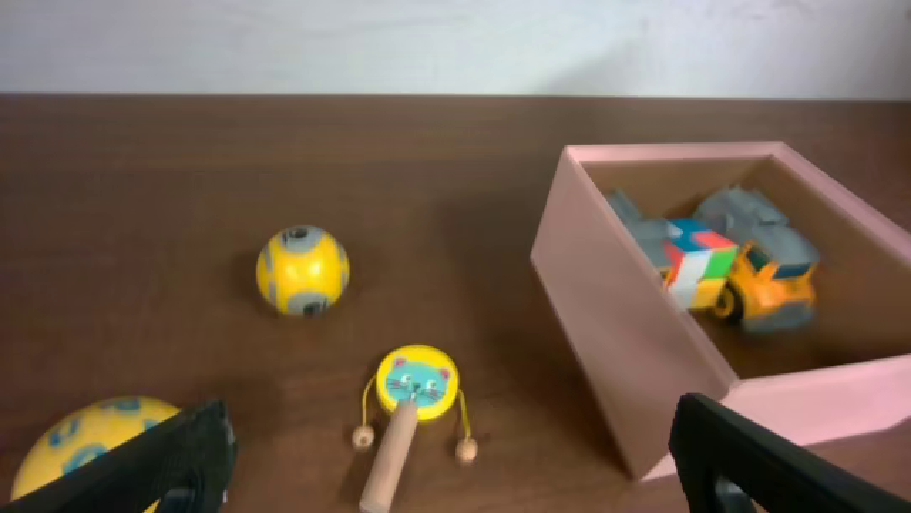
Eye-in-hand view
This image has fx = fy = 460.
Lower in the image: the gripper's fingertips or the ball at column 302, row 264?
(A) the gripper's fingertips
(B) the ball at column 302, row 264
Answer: (A)
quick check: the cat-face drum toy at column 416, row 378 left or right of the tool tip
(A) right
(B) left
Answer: (B)
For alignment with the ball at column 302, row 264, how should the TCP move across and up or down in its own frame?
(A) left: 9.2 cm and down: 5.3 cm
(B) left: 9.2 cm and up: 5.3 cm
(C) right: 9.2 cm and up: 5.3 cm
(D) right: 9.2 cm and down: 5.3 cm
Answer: (A)
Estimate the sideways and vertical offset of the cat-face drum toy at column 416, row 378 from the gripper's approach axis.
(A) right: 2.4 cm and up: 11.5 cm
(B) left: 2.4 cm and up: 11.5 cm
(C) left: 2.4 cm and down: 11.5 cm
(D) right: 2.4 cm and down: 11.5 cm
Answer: (C)
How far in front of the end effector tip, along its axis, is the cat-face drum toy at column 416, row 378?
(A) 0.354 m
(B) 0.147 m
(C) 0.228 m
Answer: (B)
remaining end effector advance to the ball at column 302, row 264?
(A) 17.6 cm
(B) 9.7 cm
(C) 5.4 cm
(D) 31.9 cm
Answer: (A)
